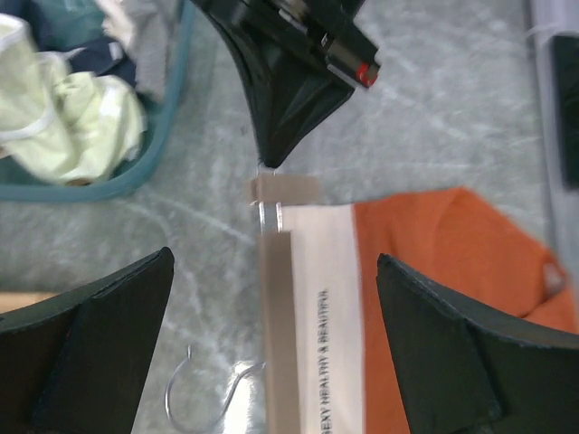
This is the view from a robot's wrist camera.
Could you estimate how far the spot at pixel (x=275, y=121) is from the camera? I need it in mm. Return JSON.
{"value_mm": 221}
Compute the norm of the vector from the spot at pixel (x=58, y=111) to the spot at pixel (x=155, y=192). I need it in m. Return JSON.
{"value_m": 0.114}
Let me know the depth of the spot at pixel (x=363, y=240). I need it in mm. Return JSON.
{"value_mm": 354}
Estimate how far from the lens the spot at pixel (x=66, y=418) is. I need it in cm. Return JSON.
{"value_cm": 8.1}
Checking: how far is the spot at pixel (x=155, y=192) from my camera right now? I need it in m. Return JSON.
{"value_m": 0.370}
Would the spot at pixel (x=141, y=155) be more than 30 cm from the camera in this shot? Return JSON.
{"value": true}
